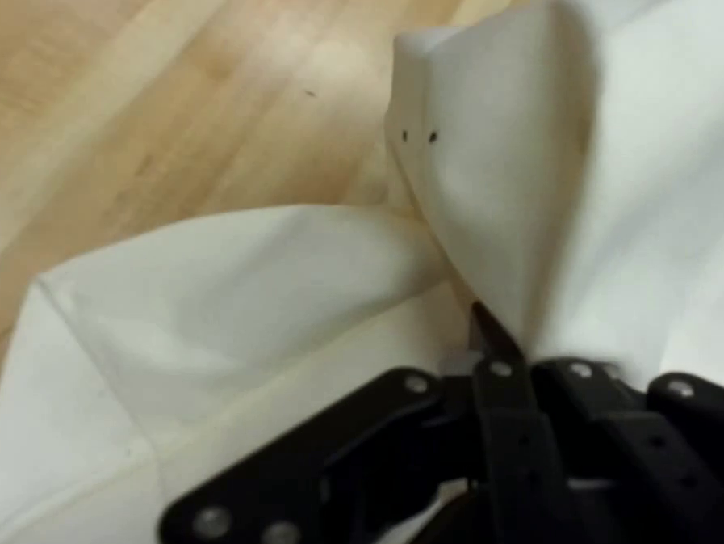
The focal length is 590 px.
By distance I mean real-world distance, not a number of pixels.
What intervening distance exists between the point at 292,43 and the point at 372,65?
0.044 metres

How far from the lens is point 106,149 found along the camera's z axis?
0.280 meters

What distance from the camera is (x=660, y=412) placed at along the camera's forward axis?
11.2 centimetres

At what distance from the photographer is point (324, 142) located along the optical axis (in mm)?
309

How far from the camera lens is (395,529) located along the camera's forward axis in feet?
0.370

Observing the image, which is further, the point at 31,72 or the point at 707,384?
the point at 31,72

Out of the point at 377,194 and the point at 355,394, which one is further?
the point at 377,194

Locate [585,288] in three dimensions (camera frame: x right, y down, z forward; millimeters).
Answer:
(52, 4, 135)

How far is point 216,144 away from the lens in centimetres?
29.4

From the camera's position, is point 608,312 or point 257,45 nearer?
point 608,312

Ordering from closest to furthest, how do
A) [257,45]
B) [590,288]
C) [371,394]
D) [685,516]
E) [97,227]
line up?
[685,516] → [371,394] → [590,288] → [97,227] → [257,45]

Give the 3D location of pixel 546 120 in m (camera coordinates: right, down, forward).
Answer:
(0.044, -0.036, 0.138)

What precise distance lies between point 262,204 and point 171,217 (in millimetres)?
42

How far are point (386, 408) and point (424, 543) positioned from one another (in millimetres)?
30

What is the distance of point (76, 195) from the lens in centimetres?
27.1

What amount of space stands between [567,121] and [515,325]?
0.049 meters

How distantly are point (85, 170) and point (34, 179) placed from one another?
0.067 ft

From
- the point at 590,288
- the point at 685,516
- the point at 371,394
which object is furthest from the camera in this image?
the point at 590,288

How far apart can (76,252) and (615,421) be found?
235 mm

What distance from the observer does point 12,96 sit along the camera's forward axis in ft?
0.908

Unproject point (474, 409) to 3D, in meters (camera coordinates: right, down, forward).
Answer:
(0.022, 0.027, 0.114)

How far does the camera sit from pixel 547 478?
0.277 feet

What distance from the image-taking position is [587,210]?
13.0 cm
